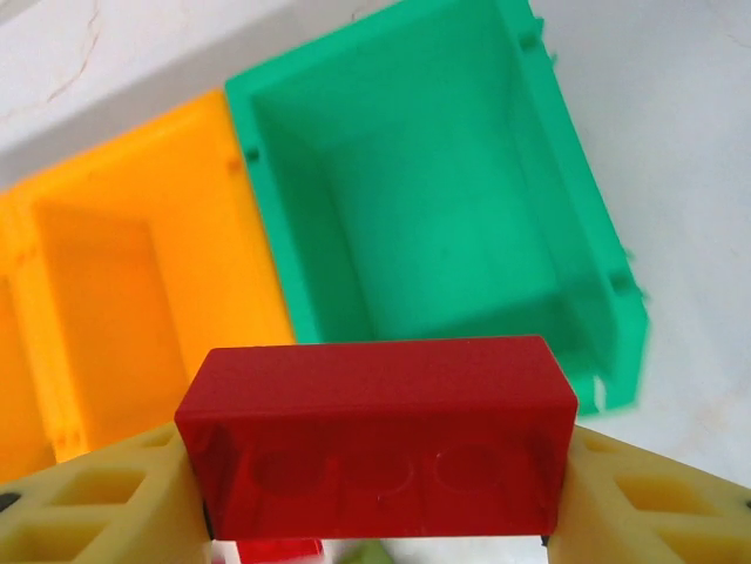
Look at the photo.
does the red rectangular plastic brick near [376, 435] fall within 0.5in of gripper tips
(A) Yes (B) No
B
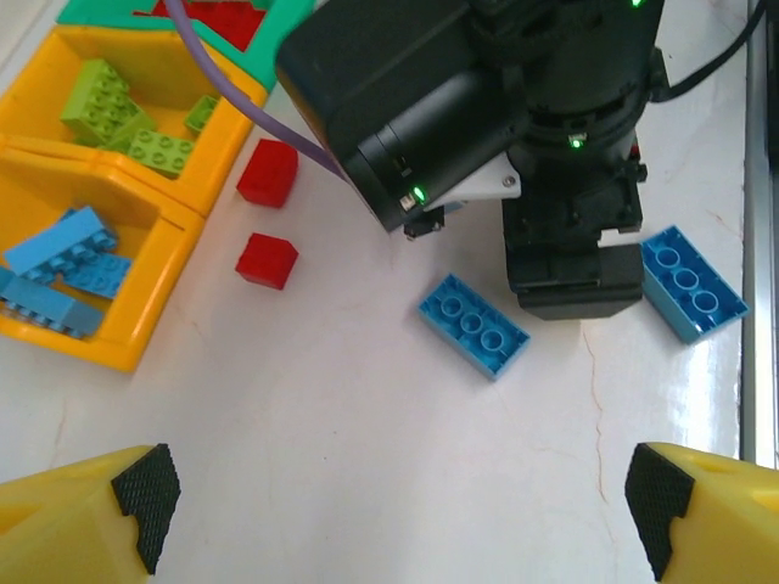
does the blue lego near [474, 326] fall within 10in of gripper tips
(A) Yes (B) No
A
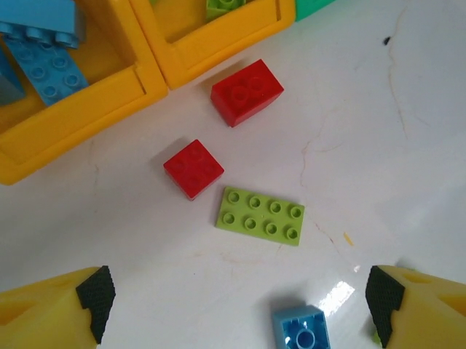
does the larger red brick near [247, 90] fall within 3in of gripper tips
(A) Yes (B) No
B
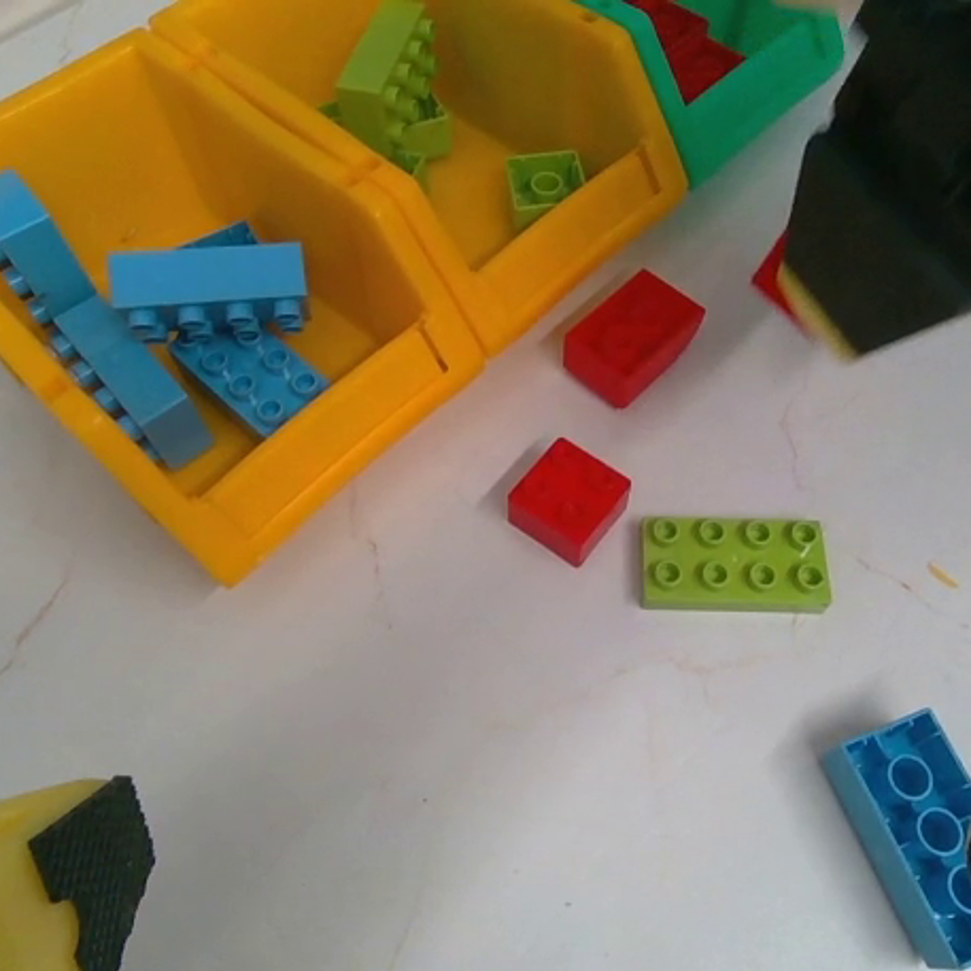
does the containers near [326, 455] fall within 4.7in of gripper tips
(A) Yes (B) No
B
